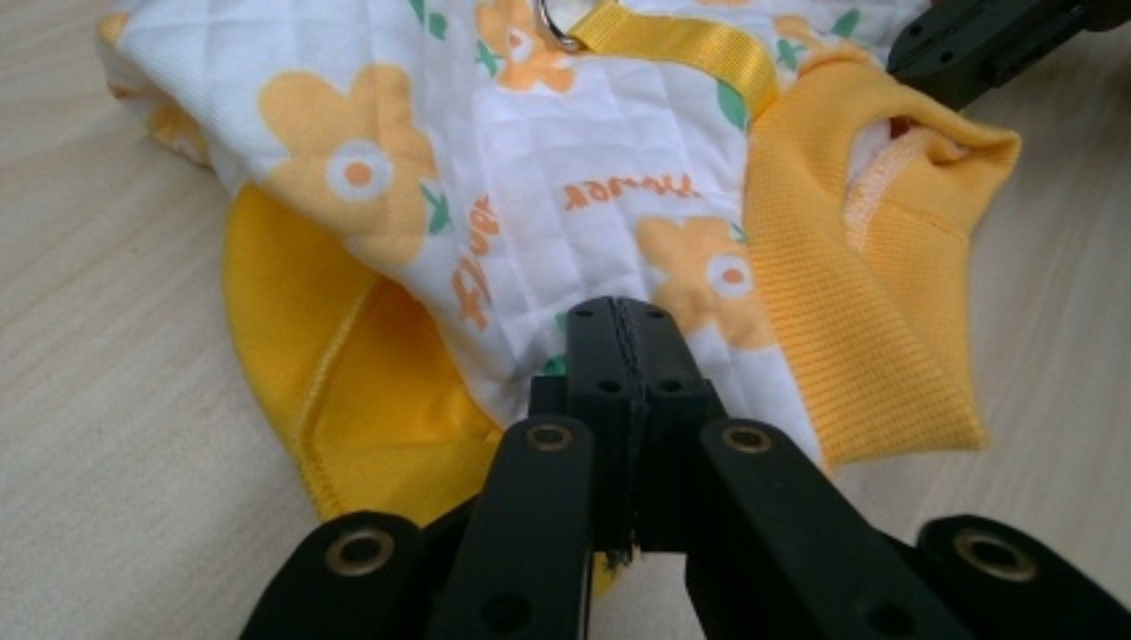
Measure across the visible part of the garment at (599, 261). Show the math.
Real size ≈ 13.5 cm
Opposite edges: (228, 261), (964, 261)
Size in pixels = 964 − 228 = 736 px
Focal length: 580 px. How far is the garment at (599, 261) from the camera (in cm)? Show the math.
Depth = focal length × real size / size in pixels = 580 × 13.5 / 736 = 10.6 cm
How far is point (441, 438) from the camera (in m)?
0.093
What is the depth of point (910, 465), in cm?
12.8
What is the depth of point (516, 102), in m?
0.115
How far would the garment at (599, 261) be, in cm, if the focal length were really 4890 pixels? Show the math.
Depth = focal length × real size / size in pixels = 4890 × 13.5 / 736 = 89.7 cm
